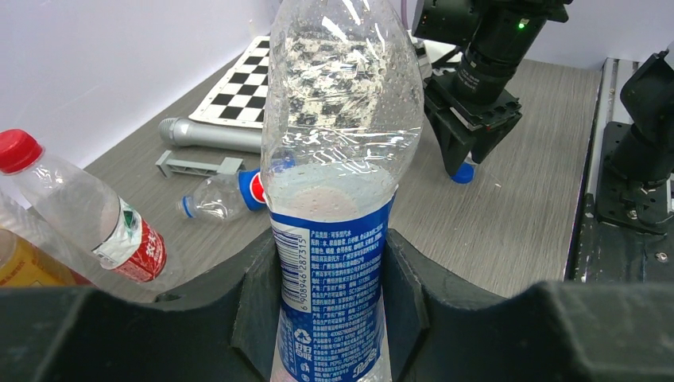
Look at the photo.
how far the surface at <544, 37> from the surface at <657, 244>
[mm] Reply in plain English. distance from the surface at <544, 37> to the surface at <657, 244> is roughly 443 mm
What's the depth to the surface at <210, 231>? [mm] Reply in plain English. From where the picture was taken, the surface at <210, 231> is about 459 mm away.
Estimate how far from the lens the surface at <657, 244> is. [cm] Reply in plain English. The distance between the lens and the surface at <657, 244> is 38.5 cm.
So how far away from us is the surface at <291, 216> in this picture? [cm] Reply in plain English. The surface at <291, 216> lies at roughly 10.6 cm from the camera.
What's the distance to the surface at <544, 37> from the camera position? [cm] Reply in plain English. The distance between the lens and the surface at <544, 37> is 65.0 cm.
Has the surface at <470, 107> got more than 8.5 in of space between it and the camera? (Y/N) Y
